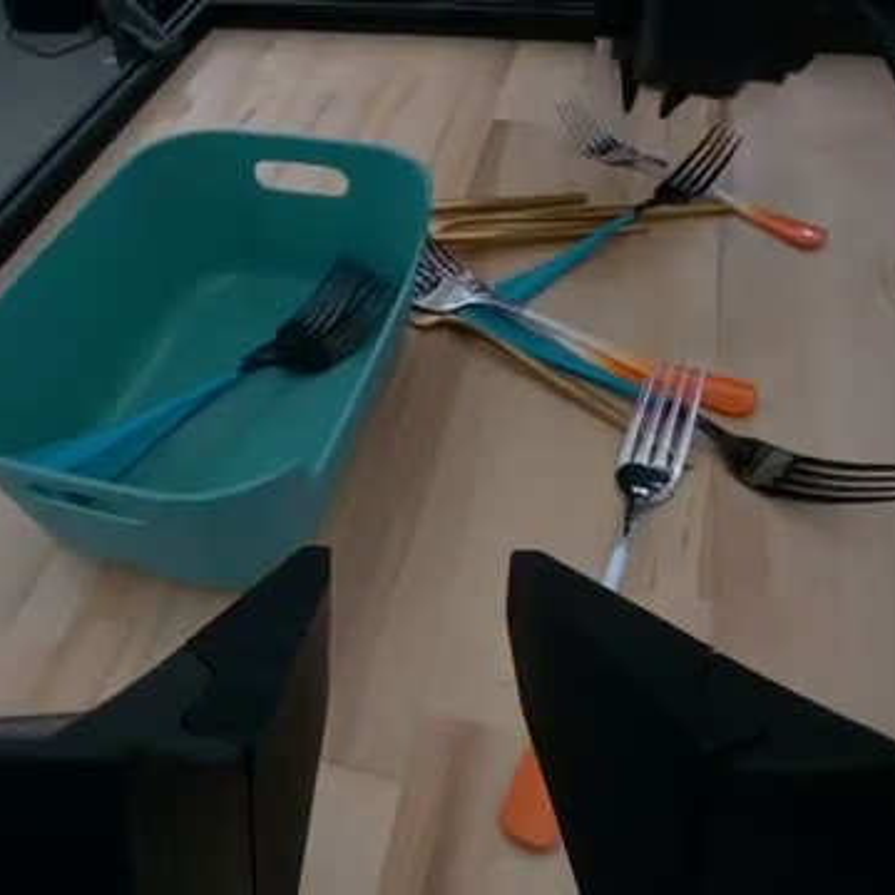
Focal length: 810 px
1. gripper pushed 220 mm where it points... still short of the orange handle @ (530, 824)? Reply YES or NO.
NO
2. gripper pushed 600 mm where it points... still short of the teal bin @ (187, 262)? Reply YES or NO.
NO
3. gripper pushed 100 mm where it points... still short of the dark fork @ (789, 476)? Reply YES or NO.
YES
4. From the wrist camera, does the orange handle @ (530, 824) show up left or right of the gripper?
Right
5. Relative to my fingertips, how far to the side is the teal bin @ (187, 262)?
Left: 4.0 in
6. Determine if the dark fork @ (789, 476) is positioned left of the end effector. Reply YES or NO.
NO
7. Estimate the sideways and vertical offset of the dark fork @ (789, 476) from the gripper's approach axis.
Right: 6.3 in, down: 2.4 in
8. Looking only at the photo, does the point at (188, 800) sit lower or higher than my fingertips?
Lower
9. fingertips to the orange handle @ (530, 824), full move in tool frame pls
Right: 1.7 in, down: 5.4 in, forward: 3.9 in
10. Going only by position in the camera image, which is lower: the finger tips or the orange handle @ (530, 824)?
The orange handle @ (530, 824)
